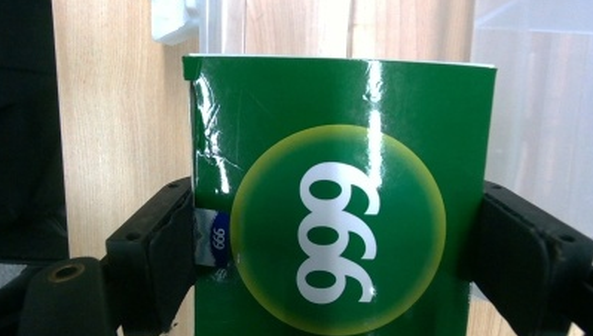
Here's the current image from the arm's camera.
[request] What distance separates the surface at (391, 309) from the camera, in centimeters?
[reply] 8.3 centimeters
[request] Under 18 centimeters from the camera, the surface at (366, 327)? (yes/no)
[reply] yes
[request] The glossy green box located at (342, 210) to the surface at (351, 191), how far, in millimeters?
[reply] 5 millimeters
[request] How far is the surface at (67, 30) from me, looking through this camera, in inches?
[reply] 9.0 inches
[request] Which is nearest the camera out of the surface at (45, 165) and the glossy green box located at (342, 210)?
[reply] the glossy green box located at (342, 210)
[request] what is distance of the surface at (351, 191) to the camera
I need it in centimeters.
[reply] 7.9 centimeters
